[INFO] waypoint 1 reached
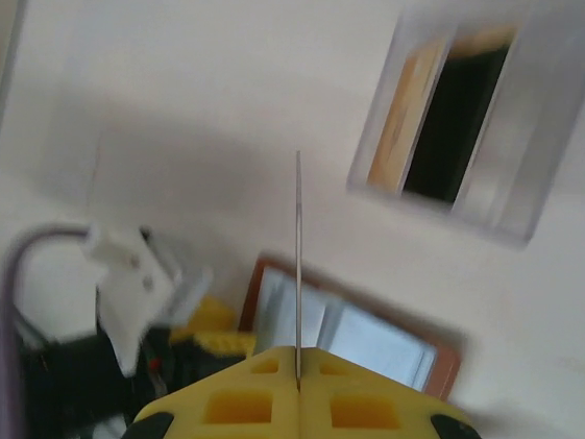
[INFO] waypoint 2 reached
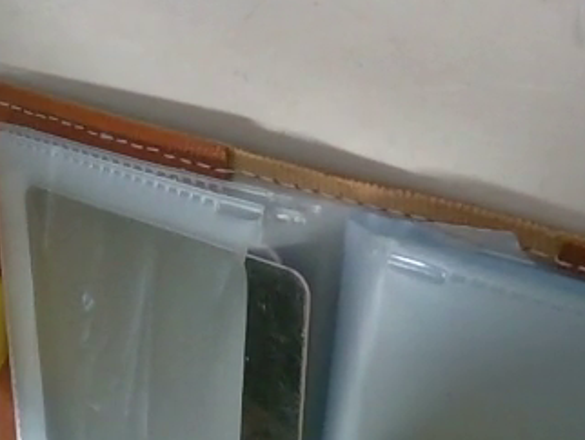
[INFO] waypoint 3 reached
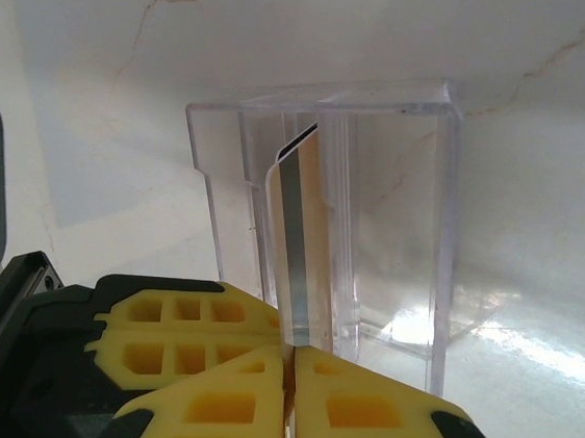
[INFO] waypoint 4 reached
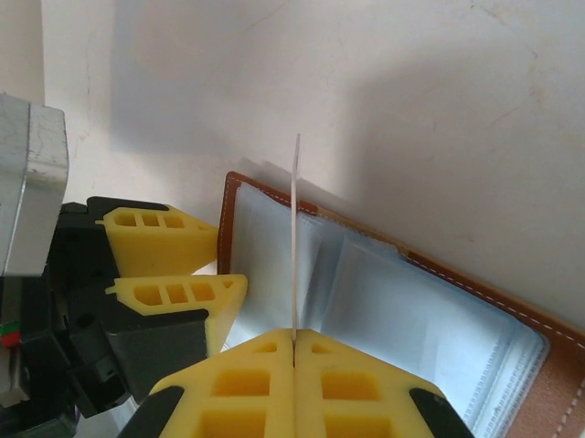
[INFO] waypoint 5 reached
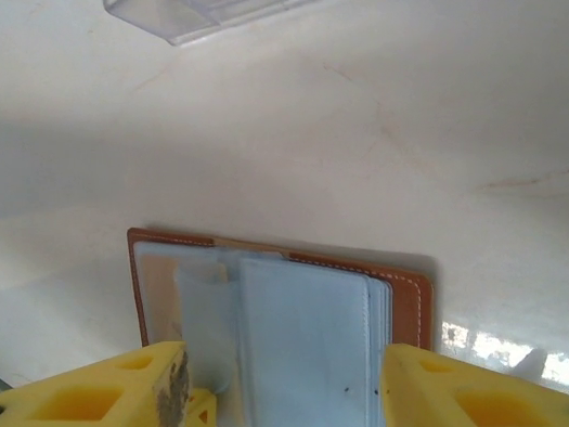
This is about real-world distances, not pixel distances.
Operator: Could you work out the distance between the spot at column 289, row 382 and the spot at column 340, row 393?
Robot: About 24 mm.
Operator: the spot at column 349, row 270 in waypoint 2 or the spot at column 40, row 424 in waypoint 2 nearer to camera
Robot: Pretty sure it's the spot at column 349, row 270 in waypoint 2.
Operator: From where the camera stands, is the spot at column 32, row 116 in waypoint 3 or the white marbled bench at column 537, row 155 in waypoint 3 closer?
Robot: That would be the white marbled bench at column 537, row 155 in waypoint 3.
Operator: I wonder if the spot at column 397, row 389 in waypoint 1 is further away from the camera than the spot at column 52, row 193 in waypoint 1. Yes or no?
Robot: No
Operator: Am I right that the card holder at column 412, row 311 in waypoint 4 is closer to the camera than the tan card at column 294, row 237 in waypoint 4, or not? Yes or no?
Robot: Yes
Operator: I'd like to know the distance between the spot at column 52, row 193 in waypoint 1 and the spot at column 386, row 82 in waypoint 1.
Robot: About 386 mm, straight-line.
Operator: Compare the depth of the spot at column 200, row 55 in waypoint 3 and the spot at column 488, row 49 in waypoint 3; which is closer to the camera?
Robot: The spot at column 488, row 49 in waypoint 3, I think.
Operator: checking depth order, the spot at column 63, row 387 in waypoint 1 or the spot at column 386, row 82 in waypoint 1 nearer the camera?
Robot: The spot at column 63, row 387 in waypoint 1 is nearer.
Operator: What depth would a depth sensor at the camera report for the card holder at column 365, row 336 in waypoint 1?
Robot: Maybe 274 mm.
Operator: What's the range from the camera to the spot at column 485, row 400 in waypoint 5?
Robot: I'd estimate 71 mm.
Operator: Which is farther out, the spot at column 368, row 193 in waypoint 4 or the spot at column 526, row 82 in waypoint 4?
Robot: the spot at column 368, row 193 in waypoint 4
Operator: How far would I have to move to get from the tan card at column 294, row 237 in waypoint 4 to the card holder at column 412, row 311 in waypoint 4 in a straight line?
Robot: I get 55 mm.
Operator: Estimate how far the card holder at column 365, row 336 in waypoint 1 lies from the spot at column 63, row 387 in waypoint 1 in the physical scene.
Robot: Around 181 mm.
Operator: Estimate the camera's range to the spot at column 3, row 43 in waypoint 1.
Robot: That's 586 mm.
